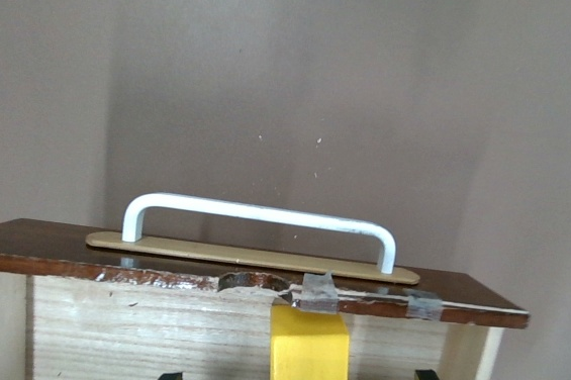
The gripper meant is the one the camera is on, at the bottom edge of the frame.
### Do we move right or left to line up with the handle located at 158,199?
left

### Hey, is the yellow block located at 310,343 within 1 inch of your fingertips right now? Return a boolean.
False

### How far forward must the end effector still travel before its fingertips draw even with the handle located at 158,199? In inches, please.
2.8 inches along the approach axis.

